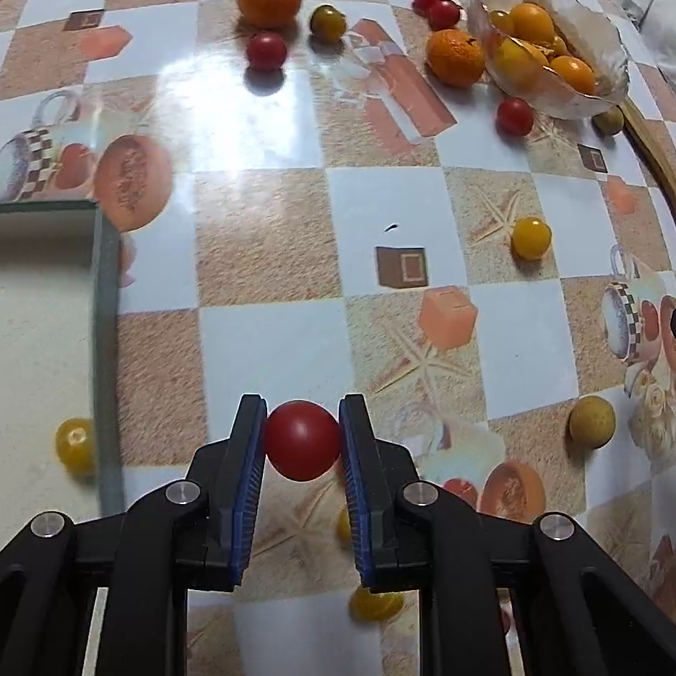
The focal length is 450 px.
Input: If a divider is placed between the yellow tomato near 531,238 and the red cherry tomato near 301,443, on which side of it in the image does the yellow tomato near 531,238 end up, left or right?
Output: right
Input: Would taping a card over the right half of the image leave the yellow tomato near 531,238 mostly uncovered?
Output: no
Input: If the red cherry tomato near 301,443 and the yellow tomato near 531,238 swapped places, would the red cherry tomato near 301,443 look smaller to the camera afterward?
Output: yes
Input: Suppose a depth sensor's output is colored so far things are bright and near things are dark. Which of the yellow tomato near 531,238 or the red cherry tomato near 301,443 shows up brighter?
Output: the yellow tomato
